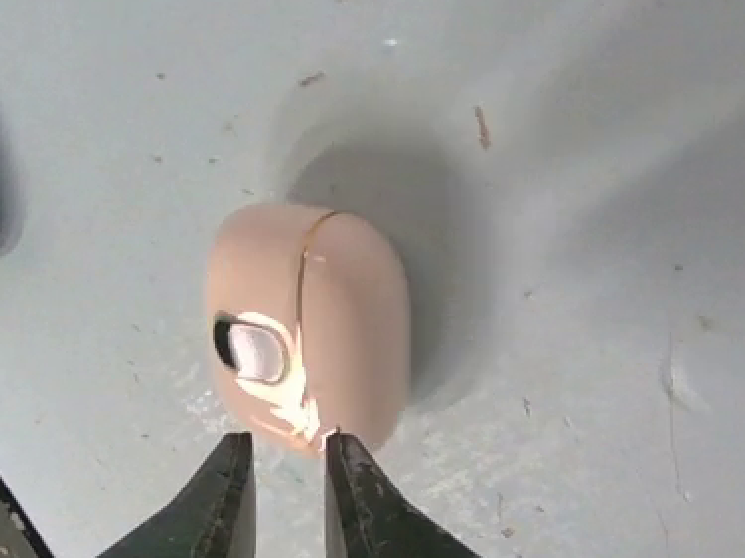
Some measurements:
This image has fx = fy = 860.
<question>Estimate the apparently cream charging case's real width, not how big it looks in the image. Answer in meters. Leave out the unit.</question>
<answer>0.042</answer>
